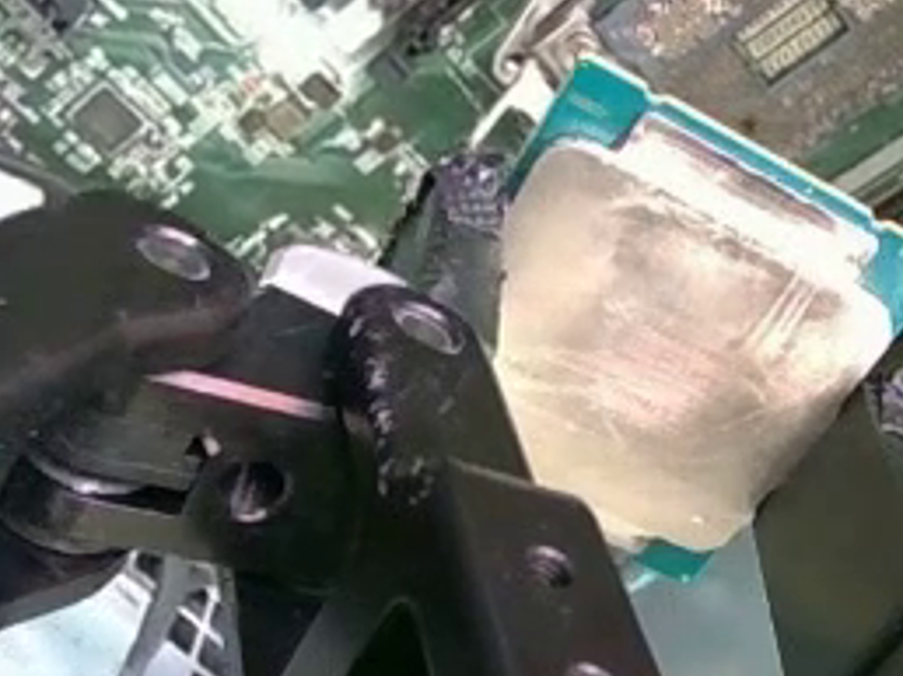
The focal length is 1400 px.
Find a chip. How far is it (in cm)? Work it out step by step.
Pixel: (691, 348)
Endpoints: (502, 236), (823, 424)
Span in the image = sqrt((823 - 502)^2 + (424 - 236)^2) = 372 px
Actual span: about 3.9 cm
Depth = focal length * actual span / span in the image = 1400 * 3.9 / 372 = 14.7 cm
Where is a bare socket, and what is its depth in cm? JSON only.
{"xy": [803, 1], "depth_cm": 27.1}
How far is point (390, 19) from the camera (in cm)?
26.5
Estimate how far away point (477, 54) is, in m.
0.280
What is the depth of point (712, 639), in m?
0.320
